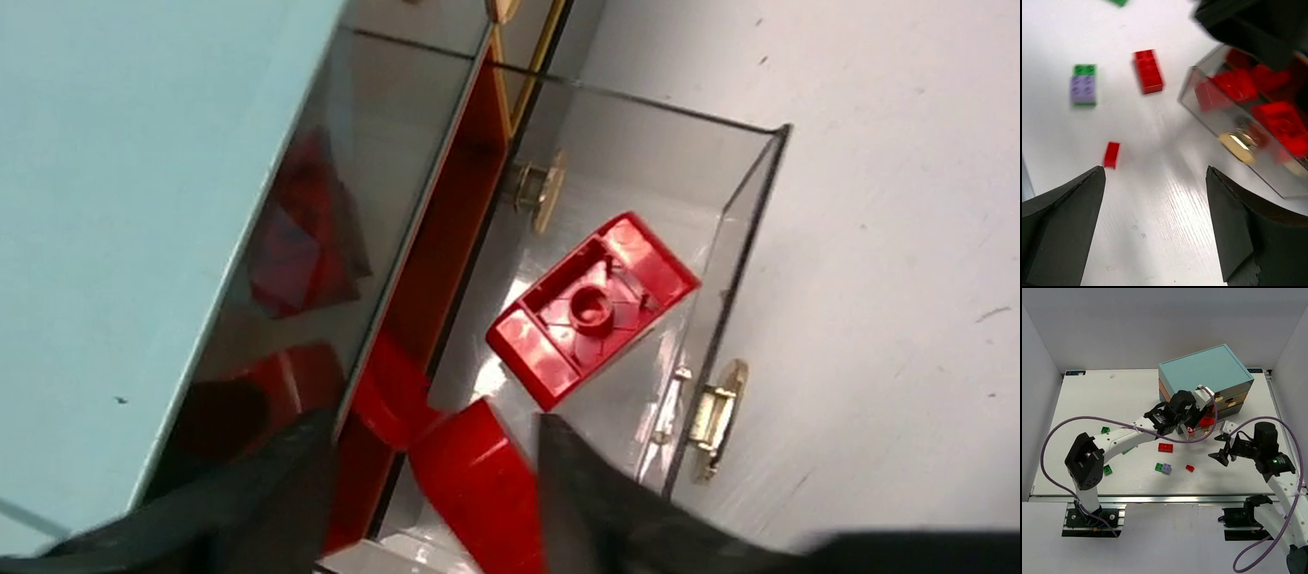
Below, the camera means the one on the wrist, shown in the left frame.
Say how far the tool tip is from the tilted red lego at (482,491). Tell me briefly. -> Straight-line range from the fingertips to the tilted red lego at (482,491): 3.1 in.
